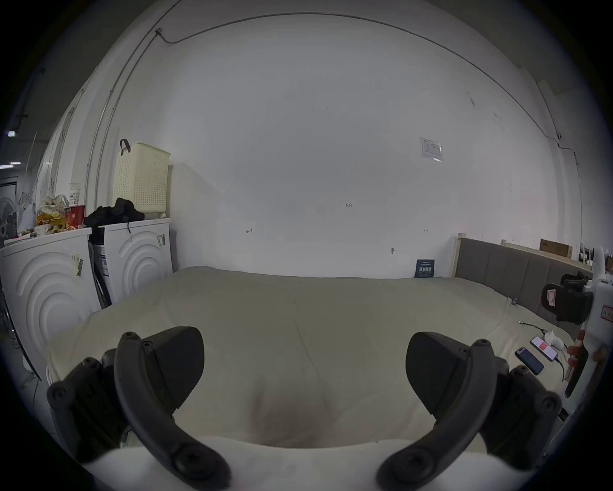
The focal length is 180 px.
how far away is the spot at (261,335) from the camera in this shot It's 0.509 meters away.
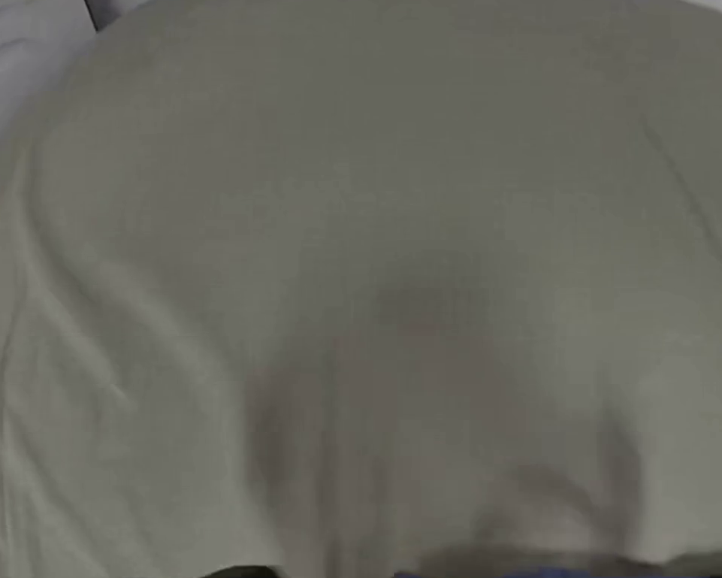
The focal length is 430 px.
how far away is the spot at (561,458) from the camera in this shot It's 0.129 meters away.
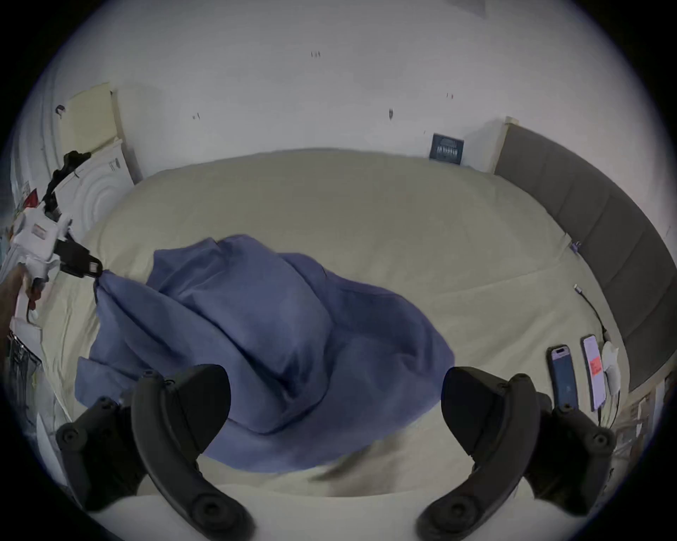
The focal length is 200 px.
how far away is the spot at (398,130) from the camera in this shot It's 0.759 meters away.
